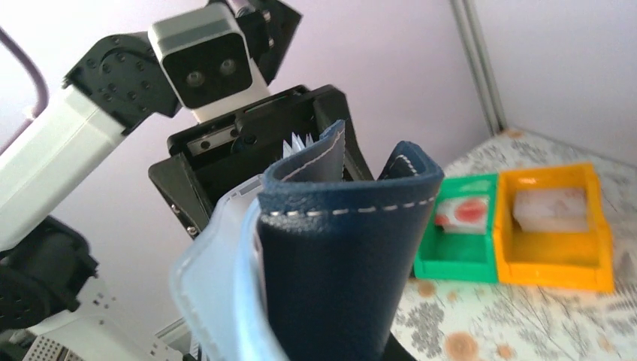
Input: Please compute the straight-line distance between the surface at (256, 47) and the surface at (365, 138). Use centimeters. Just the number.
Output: 48.4
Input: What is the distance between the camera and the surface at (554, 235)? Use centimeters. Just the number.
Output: 48.1
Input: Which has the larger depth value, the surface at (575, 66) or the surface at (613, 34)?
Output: surface at (575, 66)
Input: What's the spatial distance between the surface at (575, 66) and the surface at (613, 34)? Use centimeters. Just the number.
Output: 7.8
